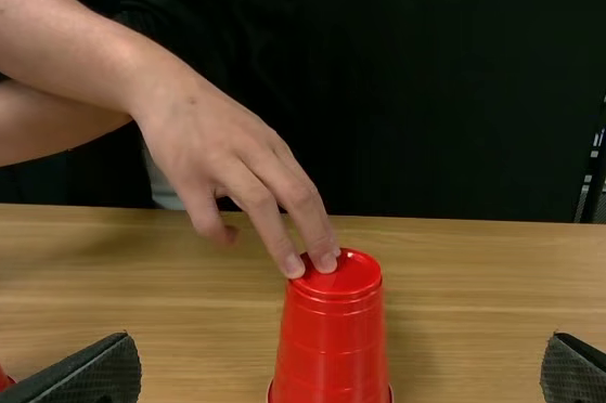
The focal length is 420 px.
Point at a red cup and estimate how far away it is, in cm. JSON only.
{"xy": [330, 391], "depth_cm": 27.2}
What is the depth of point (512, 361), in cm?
36.7
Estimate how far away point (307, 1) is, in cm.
68.5
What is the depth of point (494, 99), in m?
0.87
